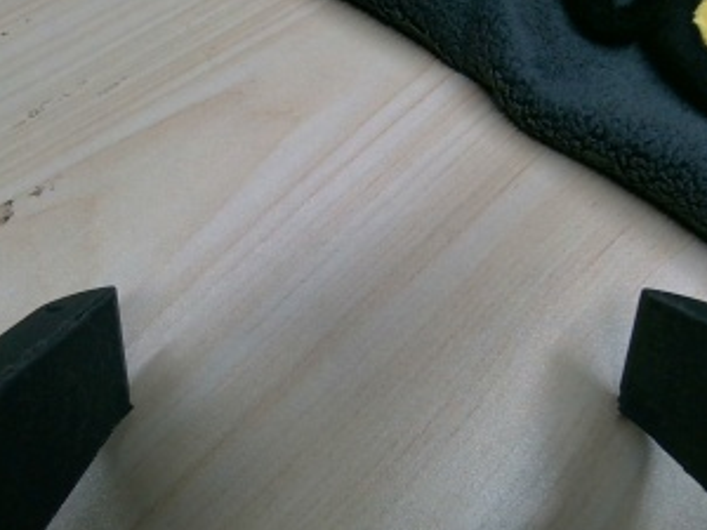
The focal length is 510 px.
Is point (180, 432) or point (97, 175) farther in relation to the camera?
point (97, 175)

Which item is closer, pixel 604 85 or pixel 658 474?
pixel 658 474

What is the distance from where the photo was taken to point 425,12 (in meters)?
0.136

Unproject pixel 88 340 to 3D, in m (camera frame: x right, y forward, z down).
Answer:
(-0.038, 0.071, 0.011)

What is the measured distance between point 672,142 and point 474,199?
0.044 metres

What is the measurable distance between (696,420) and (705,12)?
0.353ft

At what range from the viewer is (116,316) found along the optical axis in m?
0.079

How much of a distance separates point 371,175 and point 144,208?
52mm

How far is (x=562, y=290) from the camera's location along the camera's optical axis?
10.9cm

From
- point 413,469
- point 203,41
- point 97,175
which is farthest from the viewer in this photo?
point 203,41

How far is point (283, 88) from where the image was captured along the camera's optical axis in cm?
13.3

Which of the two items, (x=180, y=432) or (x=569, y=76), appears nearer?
(x=180, y=432)

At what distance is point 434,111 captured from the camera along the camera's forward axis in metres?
0.131

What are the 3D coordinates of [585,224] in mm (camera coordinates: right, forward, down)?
(52, 117, -9)

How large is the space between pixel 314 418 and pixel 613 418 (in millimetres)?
56

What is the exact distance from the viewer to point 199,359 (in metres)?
0.098

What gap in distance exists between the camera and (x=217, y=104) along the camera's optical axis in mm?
129

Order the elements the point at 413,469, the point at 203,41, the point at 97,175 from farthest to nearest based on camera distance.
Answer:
1. the point at 203,41
2. the point at 97,175
3. the point at 413,469

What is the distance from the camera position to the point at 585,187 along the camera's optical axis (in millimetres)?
122

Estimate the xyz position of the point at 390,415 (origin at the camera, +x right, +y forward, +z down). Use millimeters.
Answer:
(7, 95, 28)

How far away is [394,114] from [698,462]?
0.311ft

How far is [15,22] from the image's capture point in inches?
5.55

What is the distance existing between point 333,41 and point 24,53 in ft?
0.278
